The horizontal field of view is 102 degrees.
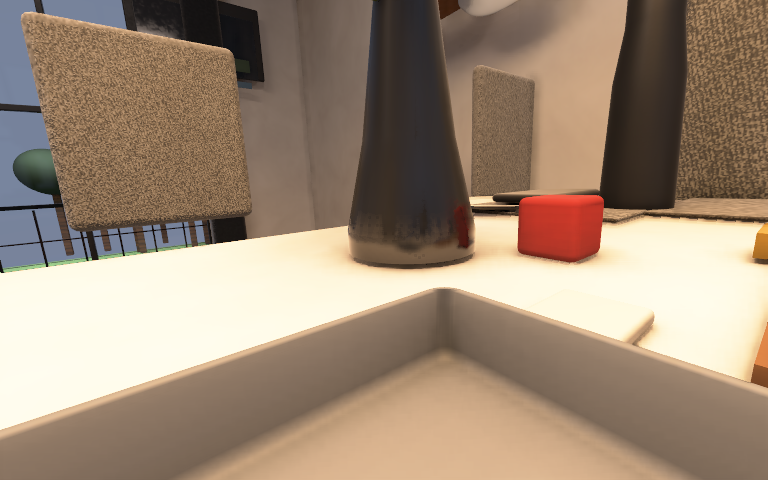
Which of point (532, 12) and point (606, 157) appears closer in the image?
point (606, 157)

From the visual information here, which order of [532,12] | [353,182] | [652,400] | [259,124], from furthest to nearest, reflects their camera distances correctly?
1. [259,124]
2. [353,182]
3. [532,12]
4. [652,400]

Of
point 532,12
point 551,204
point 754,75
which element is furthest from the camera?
point 532,12

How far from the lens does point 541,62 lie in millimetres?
1313

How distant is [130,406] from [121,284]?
0.749ft

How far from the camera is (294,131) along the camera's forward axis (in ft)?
10.339

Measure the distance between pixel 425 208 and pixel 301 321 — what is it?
129 mm

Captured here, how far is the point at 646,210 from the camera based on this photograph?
18.70 inches

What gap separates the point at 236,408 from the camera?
0.251ft

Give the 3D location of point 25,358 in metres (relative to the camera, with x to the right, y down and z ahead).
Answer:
(-0.156, 0.052, 0.137)

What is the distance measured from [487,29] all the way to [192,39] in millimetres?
2288

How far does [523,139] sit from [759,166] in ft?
2.803

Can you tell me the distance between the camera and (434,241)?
0.800ft

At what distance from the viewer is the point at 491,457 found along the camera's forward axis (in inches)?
2.99

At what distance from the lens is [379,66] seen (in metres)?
0.250

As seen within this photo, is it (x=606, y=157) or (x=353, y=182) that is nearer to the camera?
(x=606, y=157)

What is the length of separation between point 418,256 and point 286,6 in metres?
3.625

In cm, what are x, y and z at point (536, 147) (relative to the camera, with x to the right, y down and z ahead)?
(67.1, -40.7, 138.1)

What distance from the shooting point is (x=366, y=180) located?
26.1 centimetres

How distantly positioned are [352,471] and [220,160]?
40.78 inches

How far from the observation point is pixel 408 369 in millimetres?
109

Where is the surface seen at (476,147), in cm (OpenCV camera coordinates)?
(35.3, -35.3, 119.9)

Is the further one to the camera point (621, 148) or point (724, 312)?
point (621, 148)
